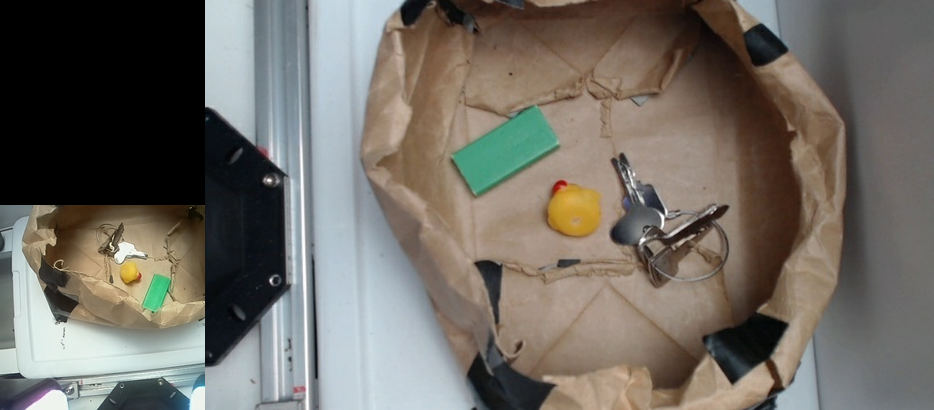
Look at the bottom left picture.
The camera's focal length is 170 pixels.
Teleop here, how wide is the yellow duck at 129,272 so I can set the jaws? approx. 2.9 centimeters
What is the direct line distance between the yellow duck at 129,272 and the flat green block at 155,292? approx. 5.1 centimeters
